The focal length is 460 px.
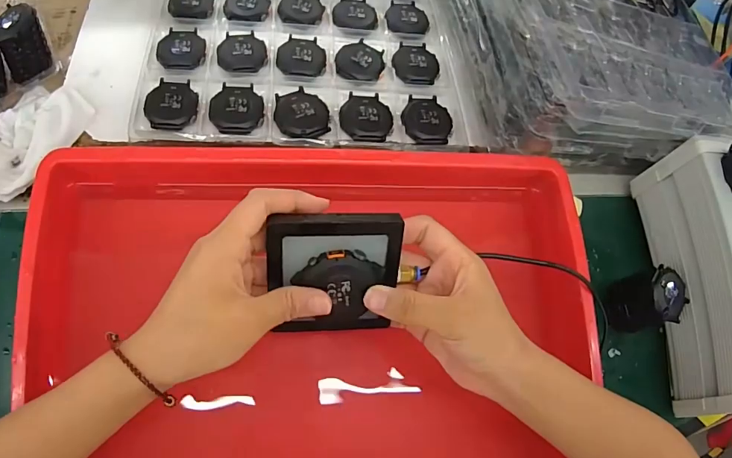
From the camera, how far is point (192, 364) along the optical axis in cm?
21.7

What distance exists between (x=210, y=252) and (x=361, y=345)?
0.519ft

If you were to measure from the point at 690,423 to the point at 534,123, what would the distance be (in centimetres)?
42.2

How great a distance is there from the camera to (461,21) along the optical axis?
0.45 meters

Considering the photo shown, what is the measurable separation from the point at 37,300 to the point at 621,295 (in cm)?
52.7

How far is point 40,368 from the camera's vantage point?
0.26 m

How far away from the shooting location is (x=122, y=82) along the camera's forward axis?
37.3cm

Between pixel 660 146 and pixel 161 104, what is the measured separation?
495 millimetres

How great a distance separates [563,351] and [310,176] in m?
0.26

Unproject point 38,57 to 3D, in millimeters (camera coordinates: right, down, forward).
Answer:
(-318, -170, 343)

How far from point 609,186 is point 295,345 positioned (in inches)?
15.38

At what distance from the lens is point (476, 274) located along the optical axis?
10.86 inches

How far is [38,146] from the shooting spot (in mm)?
322

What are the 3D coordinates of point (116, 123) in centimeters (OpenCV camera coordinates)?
(-21.8, -9.3, 35.3)

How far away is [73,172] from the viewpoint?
0.939ft

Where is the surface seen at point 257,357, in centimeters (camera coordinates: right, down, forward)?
(-8.1, 9.9, 33.6)

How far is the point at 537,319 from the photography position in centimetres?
38.3

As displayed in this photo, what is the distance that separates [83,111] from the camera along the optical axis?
34.4 cm
